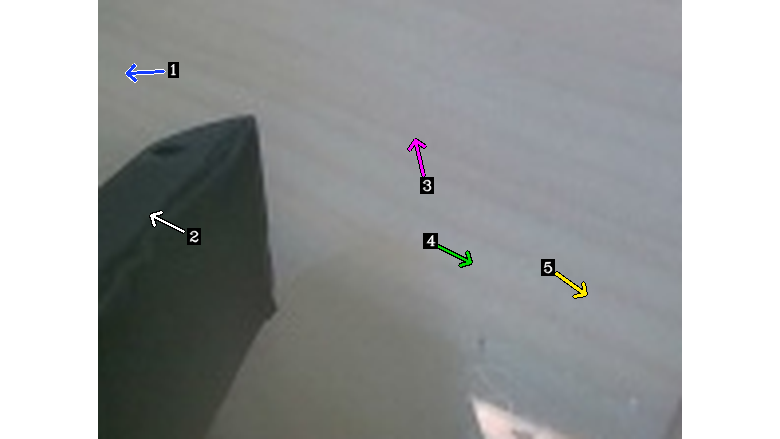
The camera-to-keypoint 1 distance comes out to 206mm.
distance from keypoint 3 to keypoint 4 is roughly 26mm
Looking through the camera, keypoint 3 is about 151mm away.
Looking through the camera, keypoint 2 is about 80mm away.
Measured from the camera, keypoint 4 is 137mm away.
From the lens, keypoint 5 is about 124mm away.
